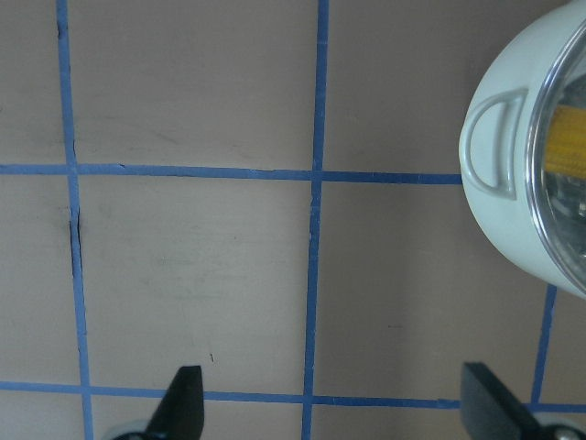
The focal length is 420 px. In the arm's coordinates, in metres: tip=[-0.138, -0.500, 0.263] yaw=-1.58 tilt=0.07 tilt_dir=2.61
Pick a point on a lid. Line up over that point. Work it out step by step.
Lid: at (556, 151)
Where the gripper would land: (317, 235)
Gap right in the picture ≈ 0.176 m
Gap up in the picture ≈ 0.081 m
Picture right, in the arm's axes = (cos(yaw), sin(yaw)) = (cos(-1.58), sin(-1.58)) = (-0.009, -1.000)
Picture up, in the arm's axes = (-sin(yaw), cos(yaw)) = (1.000, -0.009)
Move = gap right × picture right + gap up × picture up = 0.176 × (-0.009, -1.000) + 0.081 × (1.000, -0.009) = (0.079, -0.177) m
Goal = tip + move = (-0.138, -0.500) + (0.079, -0.177) = (-0.059, -0.677) m
Distance to move = √(0.079² + (-0.177)²) = 0.194 m
Lined up before moving (within 0.02 m)? 0.194 ≥ 0.02, so no
